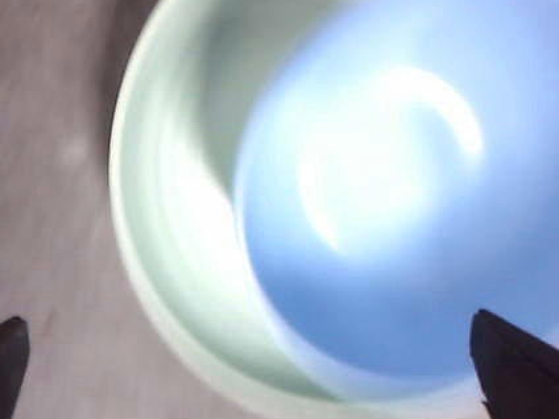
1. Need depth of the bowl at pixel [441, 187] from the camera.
That's 23.6 cm.
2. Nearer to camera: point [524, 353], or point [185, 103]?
Point [524, 353].
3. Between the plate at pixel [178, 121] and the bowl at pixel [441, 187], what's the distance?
roughly 10.4 cm
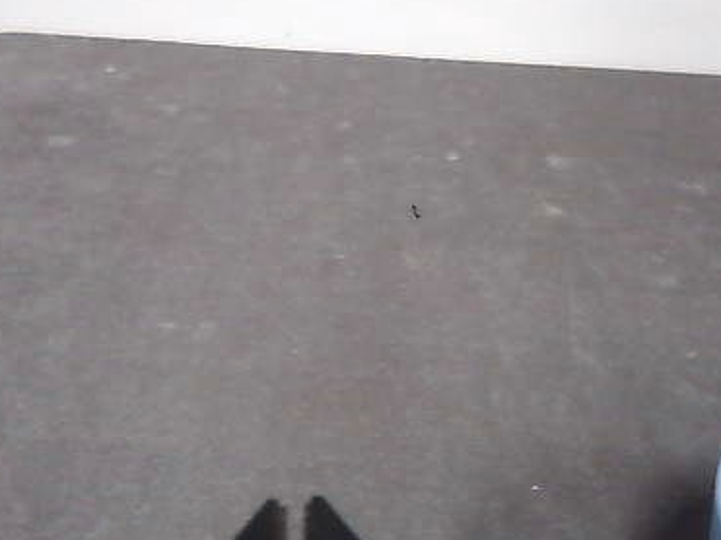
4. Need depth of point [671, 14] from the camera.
That's 71.7 cm.
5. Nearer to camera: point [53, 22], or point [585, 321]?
Point [585, 321].
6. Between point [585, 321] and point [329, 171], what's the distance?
roughly 18.6 cm
